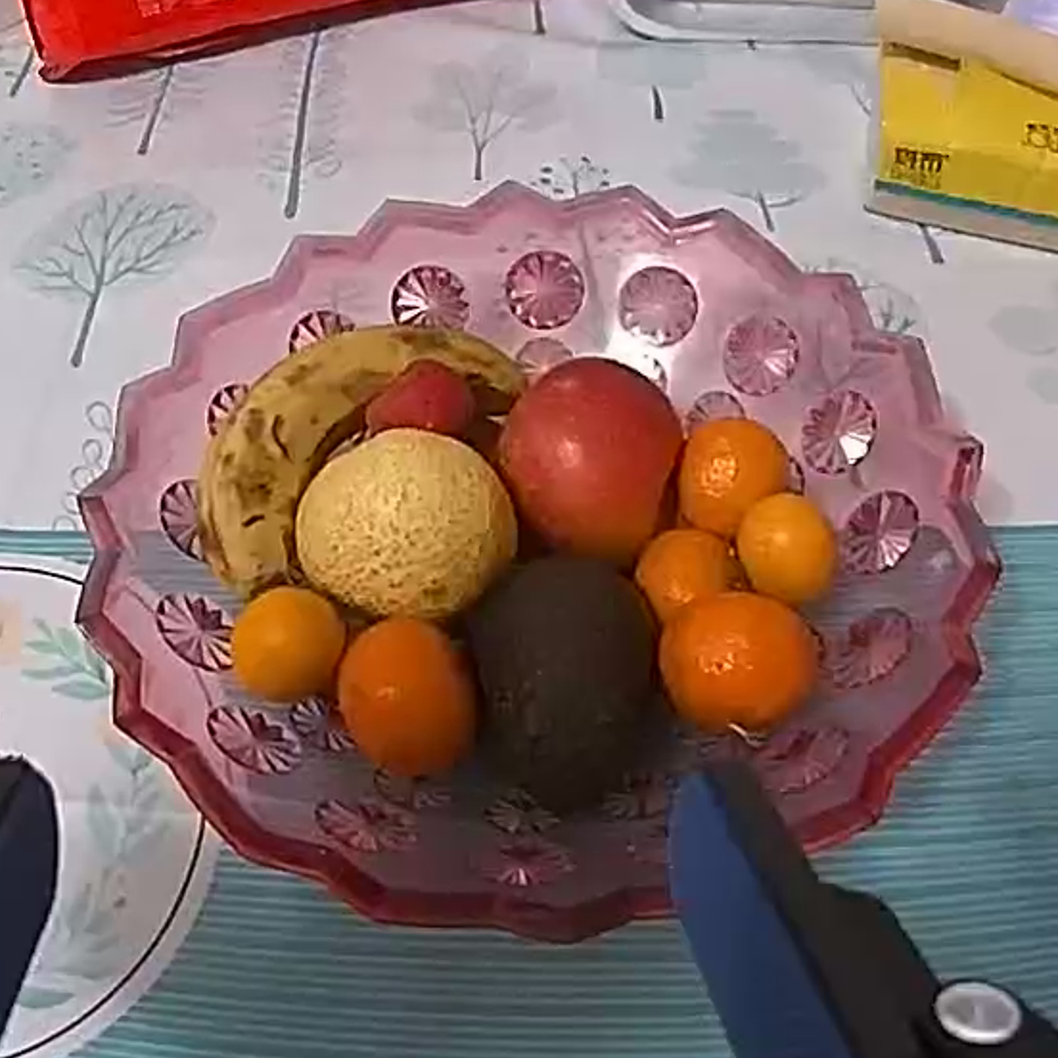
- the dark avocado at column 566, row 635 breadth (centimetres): 5.0
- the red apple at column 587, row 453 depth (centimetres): 35.4
